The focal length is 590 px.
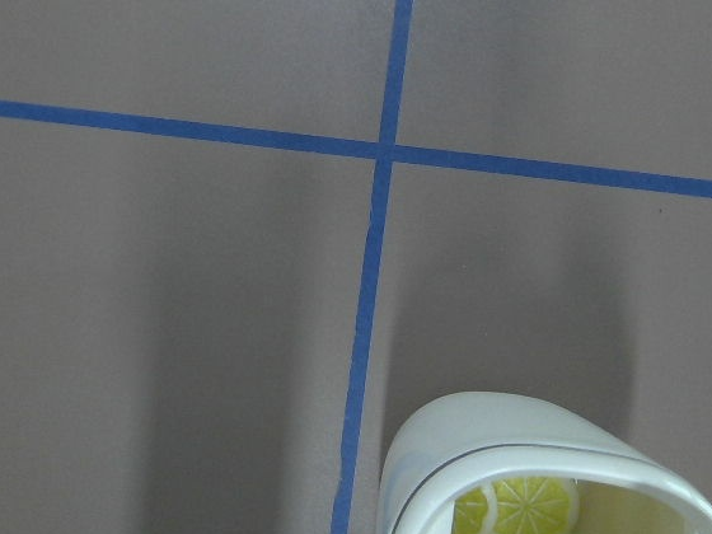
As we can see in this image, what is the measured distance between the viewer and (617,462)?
0.713ft

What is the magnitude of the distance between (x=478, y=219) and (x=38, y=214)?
268 millimetres

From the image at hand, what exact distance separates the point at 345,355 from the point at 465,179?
0.420ft

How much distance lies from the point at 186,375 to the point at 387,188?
0.546ft

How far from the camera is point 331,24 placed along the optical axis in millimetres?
351

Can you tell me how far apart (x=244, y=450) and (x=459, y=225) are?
0.616 ft

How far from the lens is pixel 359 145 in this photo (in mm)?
352

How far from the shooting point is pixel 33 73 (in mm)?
354

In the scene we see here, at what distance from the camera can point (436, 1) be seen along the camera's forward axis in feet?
1.15

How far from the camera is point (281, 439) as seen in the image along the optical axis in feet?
1.17

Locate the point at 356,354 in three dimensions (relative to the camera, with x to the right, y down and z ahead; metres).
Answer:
(0.000, 0.052, 0.355)

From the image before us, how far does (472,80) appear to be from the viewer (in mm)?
351

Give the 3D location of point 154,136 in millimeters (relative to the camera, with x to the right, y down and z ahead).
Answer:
(-123, -80, 354)

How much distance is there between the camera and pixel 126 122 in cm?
35.3

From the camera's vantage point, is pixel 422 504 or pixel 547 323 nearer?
pixel 422 504

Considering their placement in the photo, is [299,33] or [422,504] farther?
[299,33]

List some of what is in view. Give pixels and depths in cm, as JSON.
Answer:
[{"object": "lemon slices", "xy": [534, 504], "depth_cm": 34.4}]
